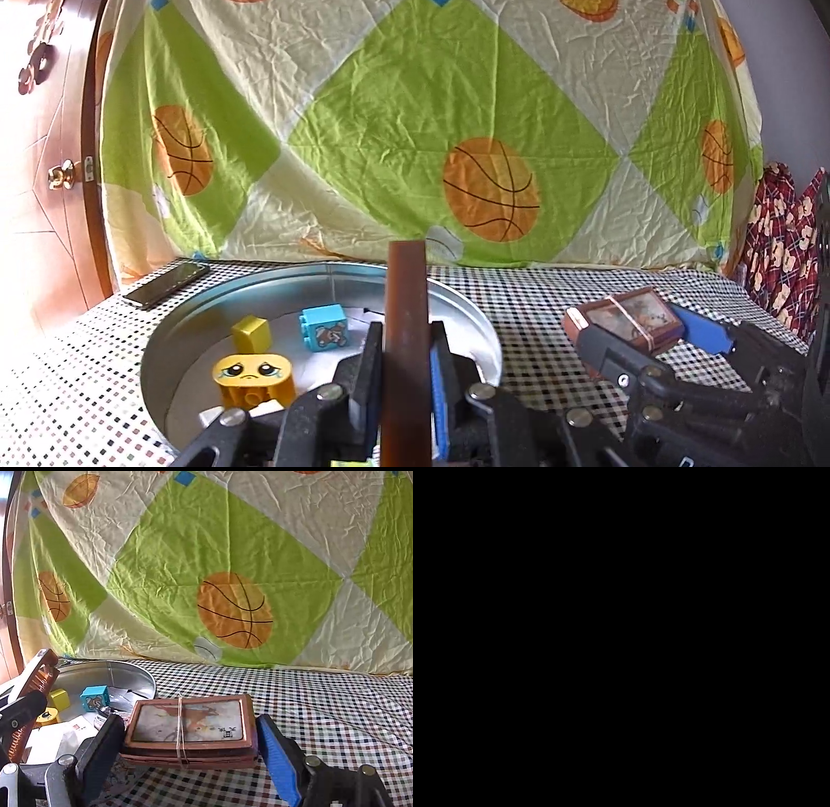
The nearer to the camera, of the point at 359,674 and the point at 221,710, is the point at 221,710.
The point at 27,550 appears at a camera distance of 0.481 m.
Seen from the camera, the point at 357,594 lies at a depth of 0.355 m.
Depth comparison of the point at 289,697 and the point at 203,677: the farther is the point at 203,677.
